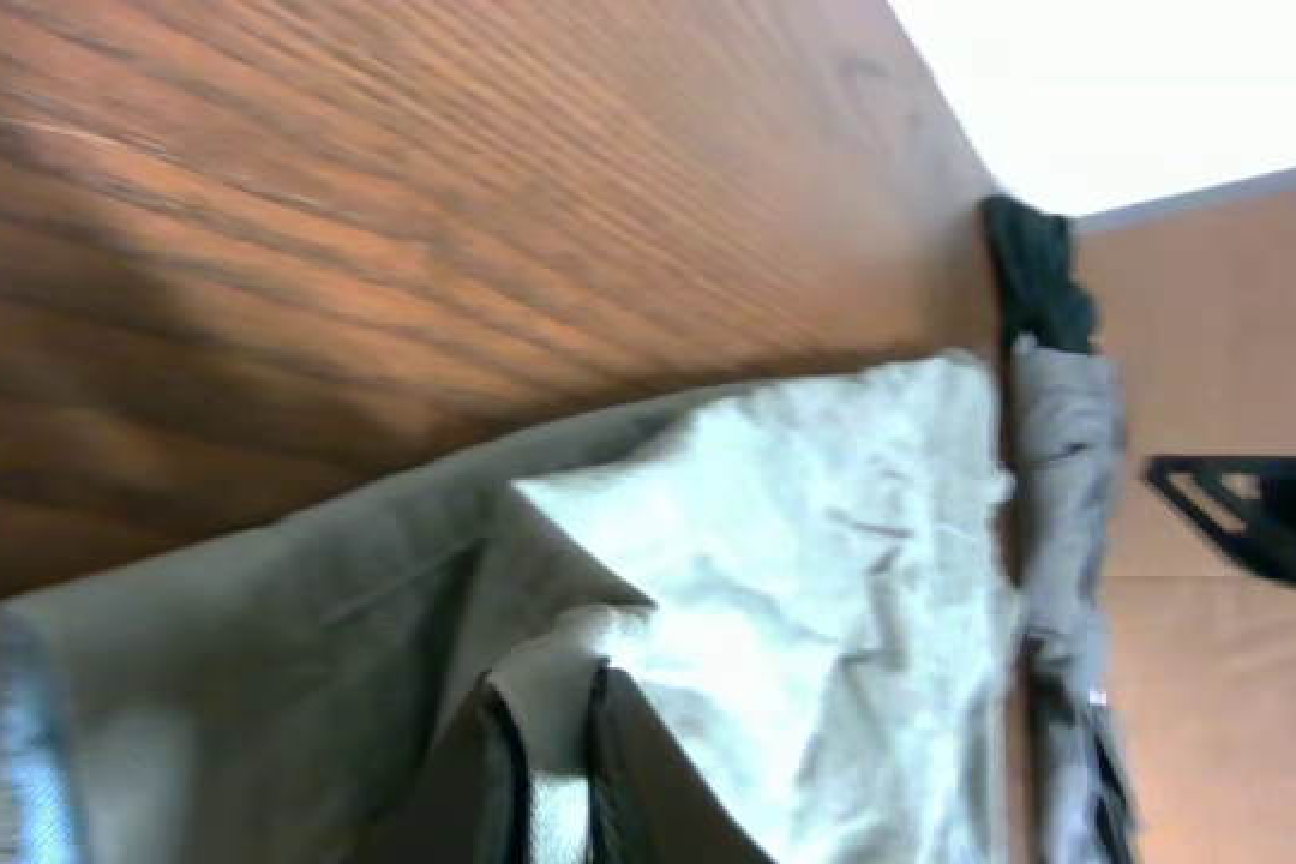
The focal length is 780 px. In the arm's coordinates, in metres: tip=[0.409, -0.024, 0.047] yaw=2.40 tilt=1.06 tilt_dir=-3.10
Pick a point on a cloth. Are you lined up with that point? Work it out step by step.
Cloth: at (222, 685)
Where the gripper would land if it went straight down: (315, 678)
Error right in the picture: about -0.016 m
Error up in the picture: about 0.001 m
Picture right, in the arm's axes = (cos(yaw), sin(yaw)) = (cos(2.40), sin(2.40)) = (-0.737, 0.675)
Picture up, in the arm's axes = (-sin(yaw), cos(yaw)) = (-0.675, -0.737)
Move = error right * picture right + error up * picture up = -0.016 * (-0.737, 0.675) + 0.001 * (-0.675, -0.737) = (0.011, -0.012) m
Goal = tip + move = (0.409, -0.024) + (0.011, -0.012) = (0.420, -0.036) m
Distance to move = sqrt(0.011^2 + (-0.012)^2) = 0.016 m
Lined up (within 0.02 m)? 0.016 < 0.02, so yes
